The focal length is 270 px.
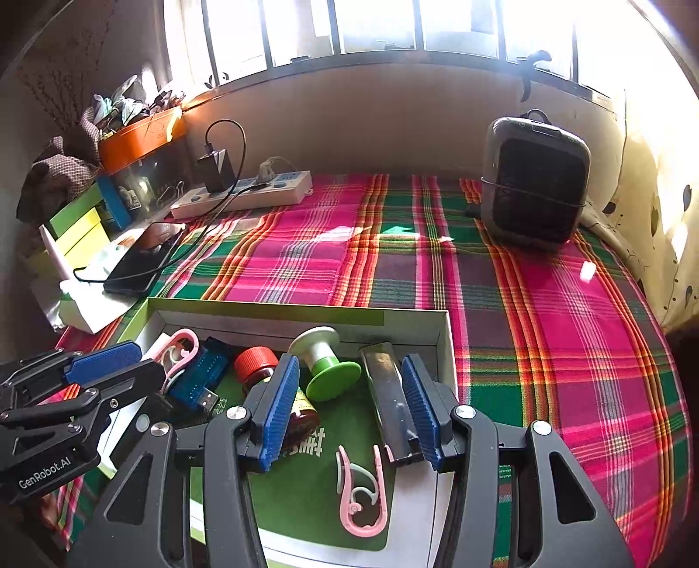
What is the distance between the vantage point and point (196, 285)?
250 mm

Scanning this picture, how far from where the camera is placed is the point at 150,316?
0.193 m

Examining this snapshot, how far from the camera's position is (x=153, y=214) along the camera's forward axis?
0.456 meters

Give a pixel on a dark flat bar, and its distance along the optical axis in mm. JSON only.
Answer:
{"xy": [389, 402], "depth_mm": 138}

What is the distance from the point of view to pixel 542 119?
19.1 centimetres

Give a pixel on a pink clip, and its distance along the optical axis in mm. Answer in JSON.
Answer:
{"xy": [363, 494], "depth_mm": 105}

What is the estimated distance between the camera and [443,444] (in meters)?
0.068

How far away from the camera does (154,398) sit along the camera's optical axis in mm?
134

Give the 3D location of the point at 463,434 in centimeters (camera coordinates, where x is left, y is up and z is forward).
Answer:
(-3.6, -4.4, 7.0)

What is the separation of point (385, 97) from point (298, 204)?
9.34 inches

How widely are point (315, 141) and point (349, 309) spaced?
1.329 feet

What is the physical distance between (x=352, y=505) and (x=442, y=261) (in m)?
0.211

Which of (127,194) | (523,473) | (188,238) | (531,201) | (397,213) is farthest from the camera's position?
(127,194)

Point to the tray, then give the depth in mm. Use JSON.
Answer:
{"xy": [446, 345], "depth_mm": 142}

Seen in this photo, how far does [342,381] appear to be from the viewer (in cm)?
14.3

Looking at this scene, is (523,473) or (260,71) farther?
(260,71)

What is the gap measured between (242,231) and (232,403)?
0.761 ft

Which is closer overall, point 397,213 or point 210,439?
point 210,439

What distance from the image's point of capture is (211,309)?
18.1cm

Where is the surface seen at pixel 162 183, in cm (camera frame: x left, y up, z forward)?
(42.0, 24.8, 46.5)
